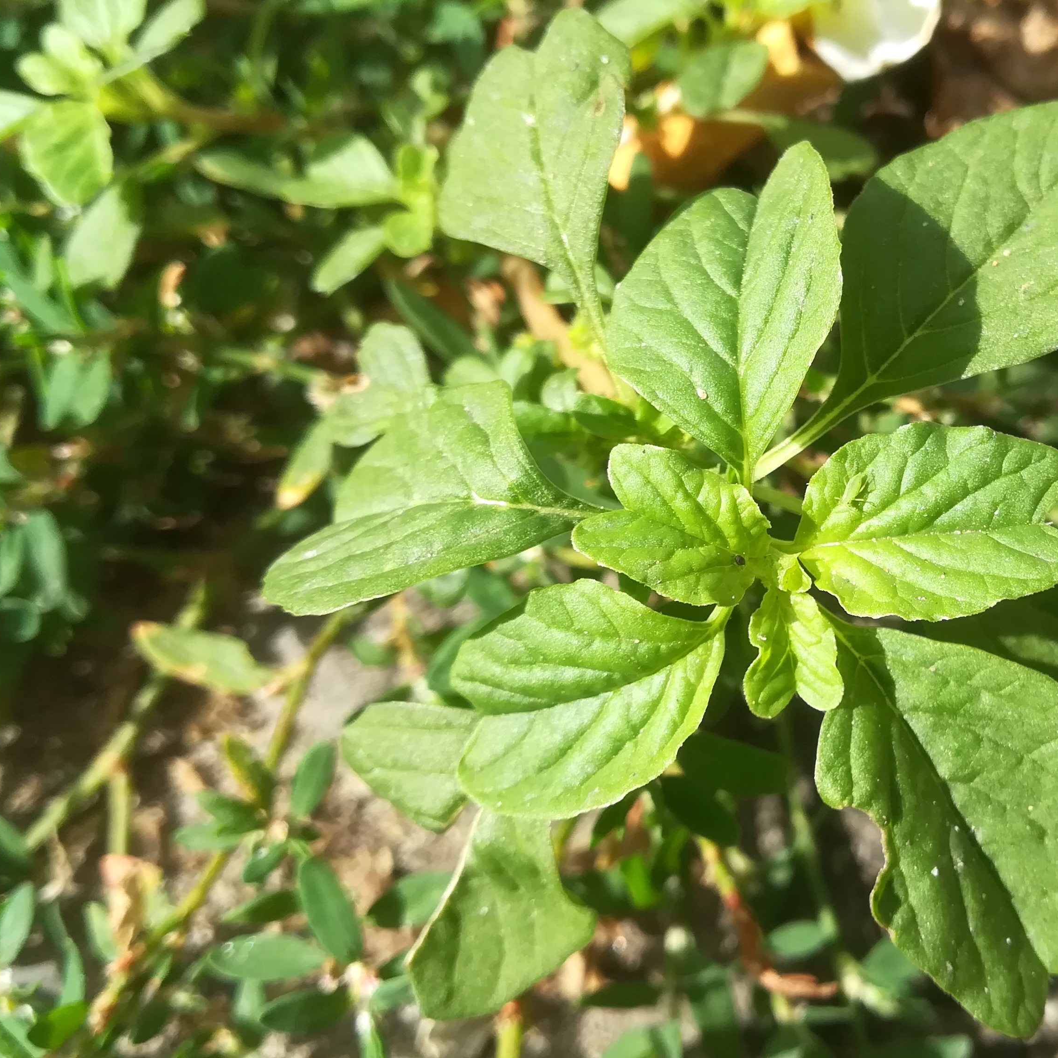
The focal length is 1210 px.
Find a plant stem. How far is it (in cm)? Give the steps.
Location: (219, 860)
Edges: (98, 1032), (355, 605)
Apparent size = √((355 - 98)² + (1032 - 605)²) = 498 px
Actual size ≈ 7.4 cm
Depth = focal length · actual size / apparent size = 1210 · 7.4 / 498 = 18.0 cm
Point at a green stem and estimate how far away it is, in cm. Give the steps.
Location: (115, 740)
Edges: (38, 847), (207, 595)
Apparent size = √((207 - 38)² + (847 - 595)²) = 303 px
Actual size ≈ 5.0 cm
Depth = focal length · actual size / apparent size = 1210 · 5.0 / 303 = 20.0 cm
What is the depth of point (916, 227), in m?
0.132
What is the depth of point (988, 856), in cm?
12.4
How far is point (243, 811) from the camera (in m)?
0.166
